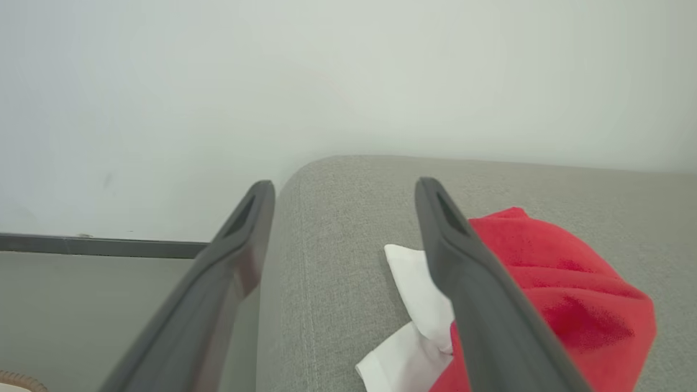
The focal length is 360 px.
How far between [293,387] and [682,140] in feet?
2.56

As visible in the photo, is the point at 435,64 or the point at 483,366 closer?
the point at 483,366

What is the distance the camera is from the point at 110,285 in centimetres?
62.9

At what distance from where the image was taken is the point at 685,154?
2.195ft

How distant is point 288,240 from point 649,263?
36.7 cm

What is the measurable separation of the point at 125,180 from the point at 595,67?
76.1 cm

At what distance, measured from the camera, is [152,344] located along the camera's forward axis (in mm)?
60

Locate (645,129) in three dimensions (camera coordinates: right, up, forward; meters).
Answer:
(0.508, 0.115, 0.618)

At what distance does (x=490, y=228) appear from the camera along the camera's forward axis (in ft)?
0.79

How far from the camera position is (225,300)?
73 millimetres

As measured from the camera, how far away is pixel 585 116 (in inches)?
23.14

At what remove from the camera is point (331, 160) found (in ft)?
1.59

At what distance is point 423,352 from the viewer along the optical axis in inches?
9.73

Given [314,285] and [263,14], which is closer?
[314,285]

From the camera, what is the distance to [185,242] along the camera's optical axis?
2.225 feet

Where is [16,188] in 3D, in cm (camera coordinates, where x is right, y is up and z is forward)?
(-56.0, 1.2, 55.4)

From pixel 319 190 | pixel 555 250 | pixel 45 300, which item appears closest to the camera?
pixel 555 250

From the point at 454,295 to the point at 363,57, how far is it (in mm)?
461

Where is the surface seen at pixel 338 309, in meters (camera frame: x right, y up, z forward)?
(-0.008, -0.092, 0.293)

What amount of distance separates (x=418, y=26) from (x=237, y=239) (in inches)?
18.55

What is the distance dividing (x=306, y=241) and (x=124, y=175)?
0.39 m

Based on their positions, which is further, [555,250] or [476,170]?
[476,170]

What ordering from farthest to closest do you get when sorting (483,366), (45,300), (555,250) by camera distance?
(45,300)
(555,250)
(483,366)
